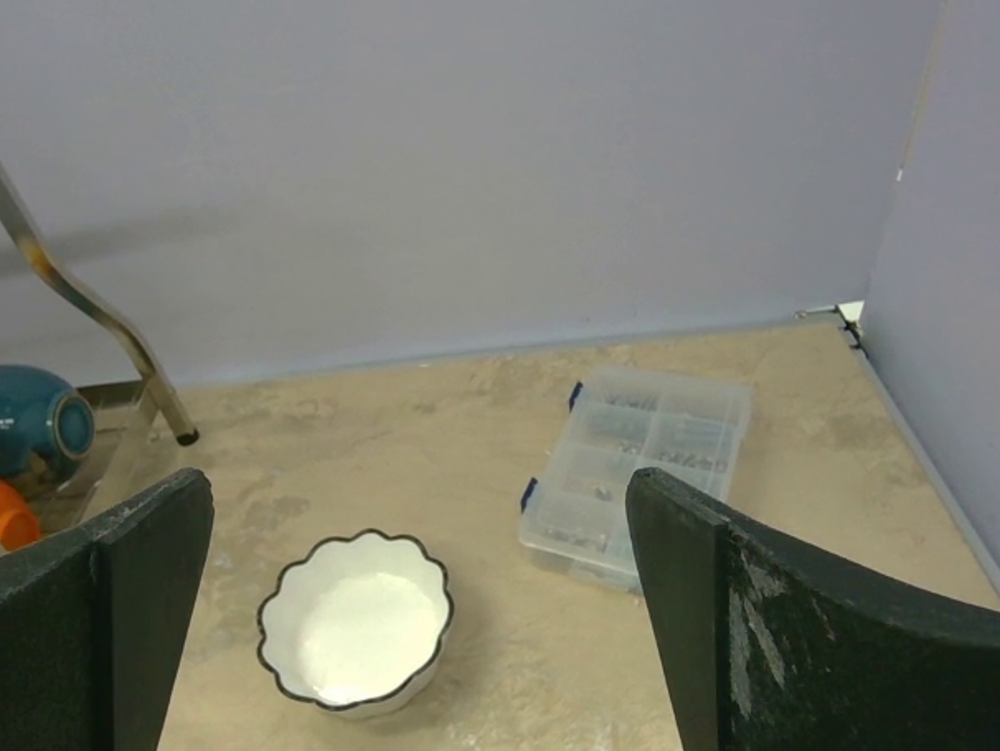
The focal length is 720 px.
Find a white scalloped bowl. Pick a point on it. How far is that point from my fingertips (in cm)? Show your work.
Where the fingertips would meet: pixel (418, 481), depth ≈ 15.0 cm
White scalloped bowl: pixel (357, 609), depth ≈ 53.9 cm
Ahead = object depth − fingertip depth = 53.9 − 15.0 = 38.9 cm
Right of the fingertips ≈ -5.0 cm
Down from the fingertips ≈ 13.6 cm
Straight-line distance = √(ahead² + right² + down²) = √(38.9² + (-5.0)² + 13.6²) = 41.5 cm
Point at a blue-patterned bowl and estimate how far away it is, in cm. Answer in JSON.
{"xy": [25, 413], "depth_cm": 59.8}
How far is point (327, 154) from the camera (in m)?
0.659
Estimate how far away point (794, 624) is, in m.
0.083
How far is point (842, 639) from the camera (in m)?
0.074
